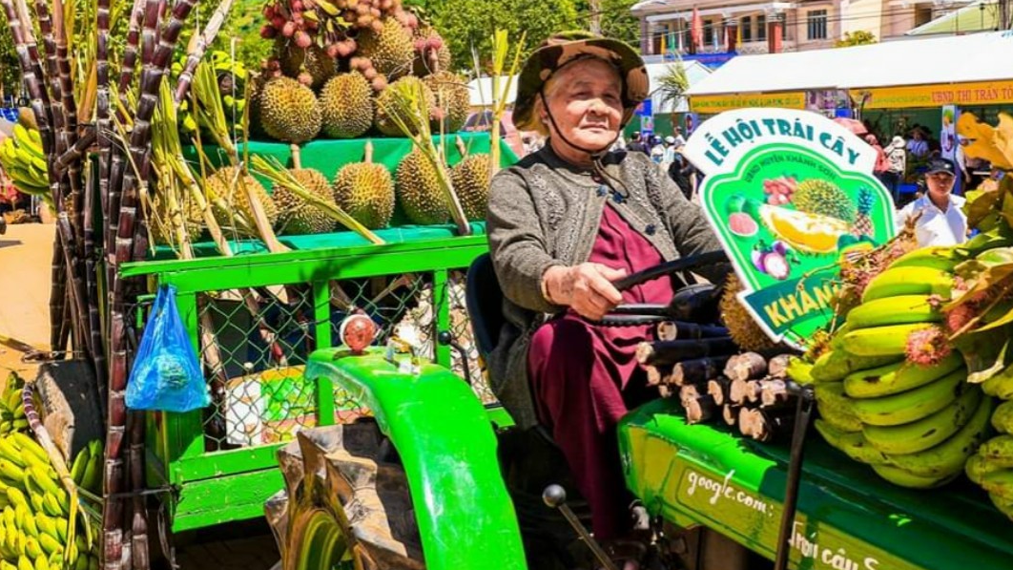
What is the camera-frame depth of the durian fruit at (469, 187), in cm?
512.1
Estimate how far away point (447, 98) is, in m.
5.748
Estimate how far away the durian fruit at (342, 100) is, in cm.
536.3
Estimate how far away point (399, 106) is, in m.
5.270
